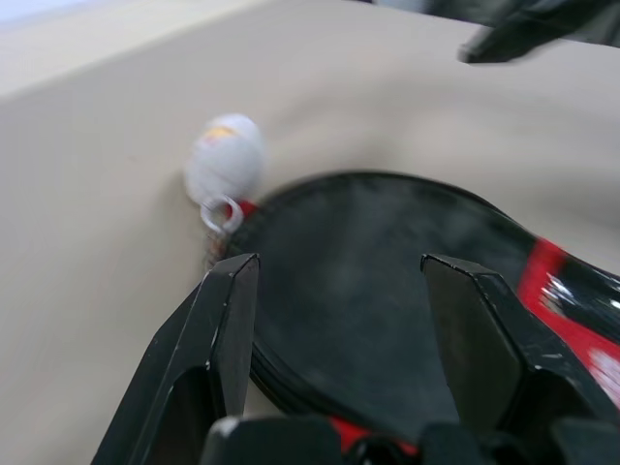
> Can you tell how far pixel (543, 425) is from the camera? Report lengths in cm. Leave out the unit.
6
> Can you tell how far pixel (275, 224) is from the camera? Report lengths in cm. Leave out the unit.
22
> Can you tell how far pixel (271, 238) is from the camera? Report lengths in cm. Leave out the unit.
21
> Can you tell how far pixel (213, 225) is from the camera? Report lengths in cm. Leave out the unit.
23
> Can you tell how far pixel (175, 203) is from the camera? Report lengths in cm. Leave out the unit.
25
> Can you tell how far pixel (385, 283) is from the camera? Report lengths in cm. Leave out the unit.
20
